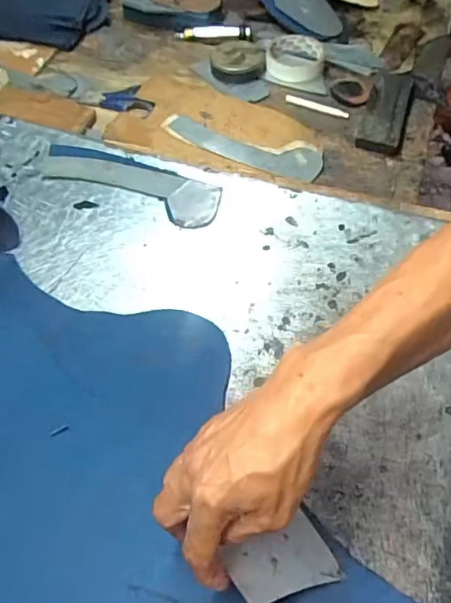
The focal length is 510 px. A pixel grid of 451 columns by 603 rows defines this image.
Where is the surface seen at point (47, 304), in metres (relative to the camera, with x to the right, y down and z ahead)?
(-0.170, 0.003, 0.490)

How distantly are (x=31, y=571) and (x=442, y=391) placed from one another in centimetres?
35.6

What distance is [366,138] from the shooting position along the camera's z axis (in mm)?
644

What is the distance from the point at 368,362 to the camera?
301 mm

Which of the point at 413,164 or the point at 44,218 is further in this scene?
the point at 413,164

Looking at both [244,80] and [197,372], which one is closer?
[197,372]

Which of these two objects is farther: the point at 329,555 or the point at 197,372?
the point at 197,372

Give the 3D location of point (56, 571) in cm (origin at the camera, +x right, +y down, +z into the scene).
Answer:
(-12.5, 19.9, 38.1)

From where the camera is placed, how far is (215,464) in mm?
310

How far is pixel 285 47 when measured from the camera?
29.67 inches

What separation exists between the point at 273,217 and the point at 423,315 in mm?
280

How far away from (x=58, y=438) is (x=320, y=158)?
445mm

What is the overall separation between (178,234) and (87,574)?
328 millimetres

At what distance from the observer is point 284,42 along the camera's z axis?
0.749 m

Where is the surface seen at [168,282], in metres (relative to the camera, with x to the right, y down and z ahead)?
(-0.058, -0.019, 0.518)

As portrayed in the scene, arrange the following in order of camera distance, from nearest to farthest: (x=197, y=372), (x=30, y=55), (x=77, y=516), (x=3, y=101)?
(x=77, y=516) < (x=197, y=372) < (x=3, y=101) < (x=30, y=55)

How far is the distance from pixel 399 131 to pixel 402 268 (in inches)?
14.89

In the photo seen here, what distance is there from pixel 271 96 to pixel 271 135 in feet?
0.314

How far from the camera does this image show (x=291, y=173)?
2.019ft

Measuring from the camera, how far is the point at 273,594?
34.7 centimetres

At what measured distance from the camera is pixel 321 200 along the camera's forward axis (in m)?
0.562

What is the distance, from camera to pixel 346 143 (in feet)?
2.153

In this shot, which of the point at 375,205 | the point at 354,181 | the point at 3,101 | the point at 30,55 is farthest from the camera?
the point at 30,55
